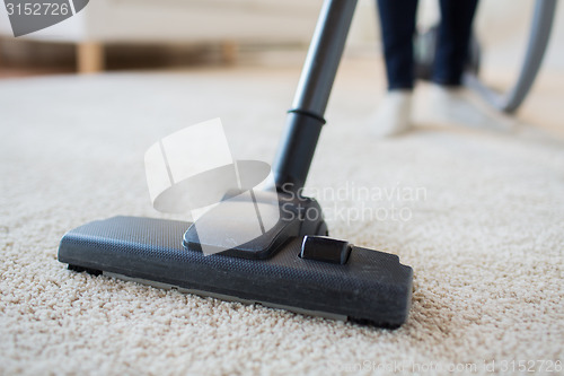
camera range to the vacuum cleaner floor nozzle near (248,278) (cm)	55.1
